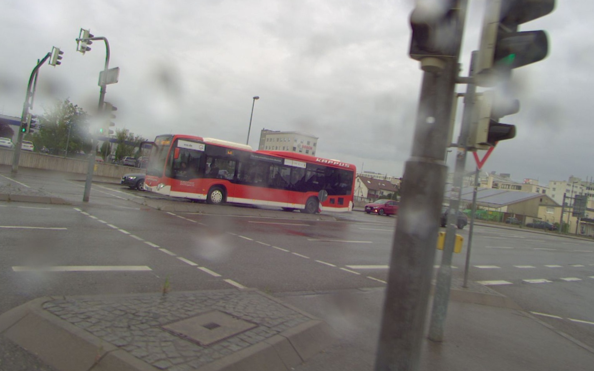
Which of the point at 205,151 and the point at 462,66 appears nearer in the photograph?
the point at 462,66

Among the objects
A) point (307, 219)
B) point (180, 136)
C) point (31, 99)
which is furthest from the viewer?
point (31, 99)

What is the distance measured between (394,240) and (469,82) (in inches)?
577

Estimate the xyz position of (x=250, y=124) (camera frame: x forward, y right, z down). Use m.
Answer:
(34.93, -4.00, -5.04)

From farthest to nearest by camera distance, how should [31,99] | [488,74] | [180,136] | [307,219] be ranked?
[31,99] → [307,219] → [180,136] → [488,74]

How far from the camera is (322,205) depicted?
21158mm

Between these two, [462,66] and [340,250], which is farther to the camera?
[340,250]

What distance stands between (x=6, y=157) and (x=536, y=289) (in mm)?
27916

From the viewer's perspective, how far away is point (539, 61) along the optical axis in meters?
2.43

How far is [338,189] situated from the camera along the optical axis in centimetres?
2436

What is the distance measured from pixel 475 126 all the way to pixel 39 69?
2496 centimetres

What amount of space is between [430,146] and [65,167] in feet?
95.4

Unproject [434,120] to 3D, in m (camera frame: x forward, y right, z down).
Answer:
(2.58, 0.86, -0.39)

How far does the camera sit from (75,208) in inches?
458

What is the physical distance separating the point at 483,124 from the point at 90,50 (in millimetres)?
16803

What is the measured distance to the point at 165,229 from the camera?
10181mm

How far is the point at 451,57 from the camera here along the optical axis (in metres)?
2.36

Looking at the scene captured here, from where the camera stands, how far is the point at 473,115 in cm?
468

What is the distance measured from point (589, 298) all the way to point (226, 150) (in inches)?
573

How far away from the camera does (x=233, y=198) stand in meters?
19.9

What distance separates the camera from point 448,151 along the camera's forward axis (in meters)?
2.58

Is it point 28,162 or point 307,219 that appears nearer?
point 307,219

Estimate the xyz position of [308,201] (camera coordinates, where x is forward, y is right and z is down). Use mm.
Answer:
(21615, 585, 805)
